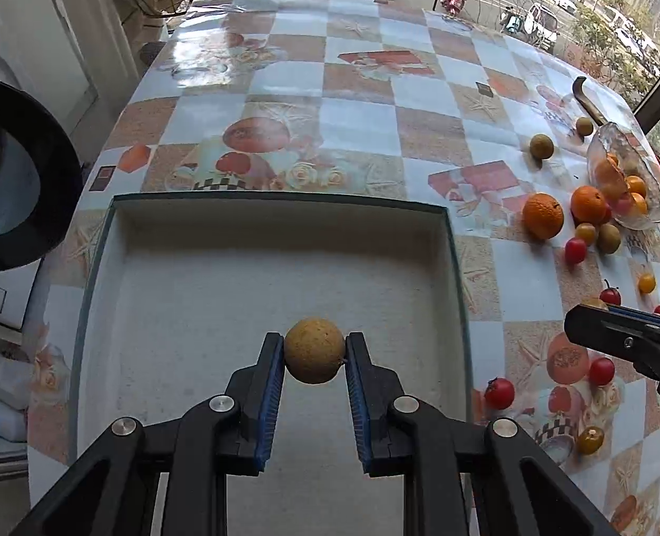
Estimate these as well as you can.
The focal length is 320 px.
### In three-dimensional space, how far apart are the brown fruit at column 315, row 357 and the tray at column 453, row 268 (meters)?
0.103

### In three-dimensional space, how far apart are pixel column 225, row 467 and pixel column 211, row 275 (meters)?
0.138

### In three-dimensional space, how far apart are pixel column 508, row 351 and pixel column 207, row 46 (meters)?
0.410

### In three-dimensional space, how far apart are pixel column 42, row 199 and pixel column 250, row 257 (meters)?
0.509

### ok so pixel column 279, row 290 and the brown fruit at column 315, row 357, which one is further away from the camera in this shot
pixel column 279, row 290

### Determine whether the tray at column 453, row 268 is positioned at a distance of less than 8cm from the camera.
Nope

